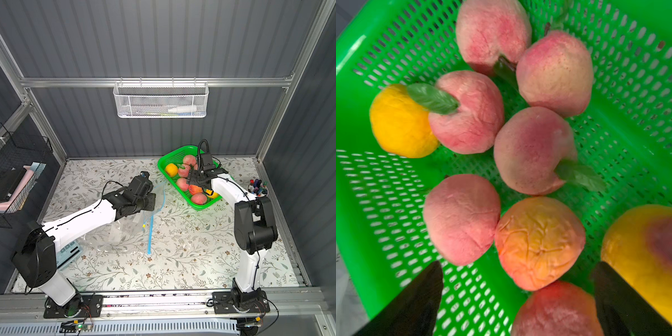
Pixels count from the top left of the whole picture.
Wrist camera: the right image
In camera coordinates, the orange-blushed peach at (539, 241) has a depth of 12.6 cm.
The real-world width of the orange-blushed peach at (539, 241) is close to 6.1 cm.
